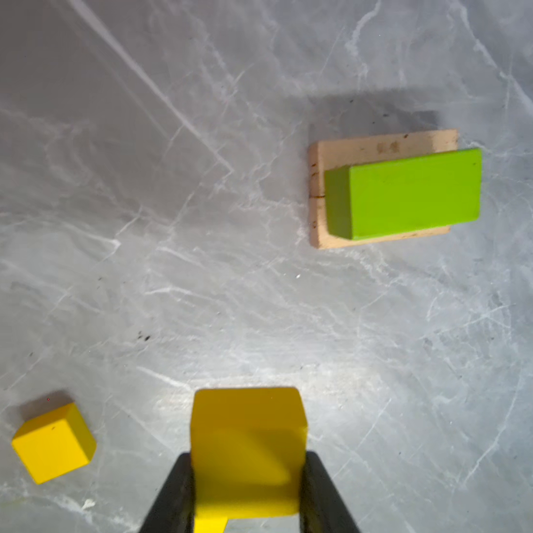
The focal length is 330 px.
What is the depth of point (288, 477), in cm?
8.5
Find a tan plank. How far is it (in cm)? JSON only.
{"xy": [332, 154], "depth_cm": 16.1}
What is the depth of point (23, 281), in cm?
16.8
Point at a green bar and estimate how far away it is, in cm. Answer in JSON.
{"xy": [397, 197], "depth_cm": 13.8}
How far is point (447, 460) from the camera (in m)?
0.234
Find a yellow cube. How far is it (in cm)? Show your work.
Pixel: (54, 441)
Edge pixels: (41, 415), (66, 472)
Span in pixels = sqrt((66 - 41)**2 + (472 - 415)**2) = 62 px
True span ~ 3.2 cm
Depth = focal length * true span / span in pixels = 330 * 3.2 / 62 = 17.0 cm
